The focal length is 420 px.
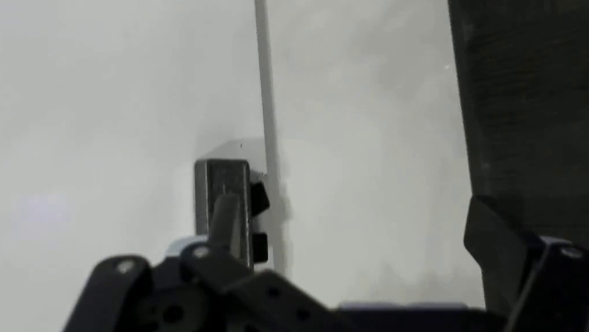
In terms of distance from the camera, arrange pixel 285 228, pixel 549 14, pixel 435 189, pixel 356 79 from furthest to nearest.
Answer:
1. pixel 549 14
2. pixel 435 189
3. pixel 356 79
4. pixel 285 228

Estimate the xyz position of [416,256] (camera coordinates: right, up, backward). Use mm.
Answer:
(231, -172, -818)

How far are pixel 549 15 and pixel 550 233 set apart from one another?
52.3 centimetres

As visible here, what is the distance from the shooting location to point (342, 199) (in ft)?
2.147

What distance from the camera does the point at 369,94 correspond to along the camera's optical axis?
757 millimetres

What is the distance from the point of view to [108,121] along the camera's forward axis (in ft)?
1.174

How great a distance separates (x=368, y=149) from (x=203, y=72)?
1.210ft

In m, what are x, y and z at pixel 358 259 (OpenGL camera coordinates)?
(0.100, -0.147, -0.666)

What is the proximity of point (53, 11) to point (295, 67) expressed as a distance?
34.1 cm

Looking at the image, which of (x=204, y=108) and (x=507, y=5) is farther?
(x=507, y=5)

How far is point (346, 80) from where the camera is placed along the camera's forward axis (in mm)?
704

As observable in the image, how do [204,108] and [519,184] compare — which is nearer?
[204,108]

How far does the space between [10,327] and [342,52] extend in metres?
0.591

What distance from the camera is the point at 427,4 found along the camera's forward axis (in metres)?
1.032

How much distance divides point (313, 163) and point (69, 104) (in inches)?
13.86

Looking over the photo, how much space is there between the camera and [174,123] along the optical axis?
409 millimetres

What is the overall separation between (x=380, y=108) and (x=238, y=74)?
373 mm

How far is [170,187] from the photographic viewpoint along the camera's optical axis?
1.303 ft

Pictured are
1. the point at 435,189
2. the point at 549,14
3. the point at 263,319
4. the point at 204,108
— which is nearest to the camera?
the point at 263,319

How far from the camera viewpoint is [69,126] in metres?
0.332

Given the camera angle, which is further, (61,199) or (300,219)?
(300,219)

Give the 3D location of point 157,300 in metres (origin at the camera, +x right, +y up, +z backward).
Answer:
(-0.036, -0.035, -0.109)

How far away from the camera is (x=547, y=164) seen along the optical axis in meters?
1.043
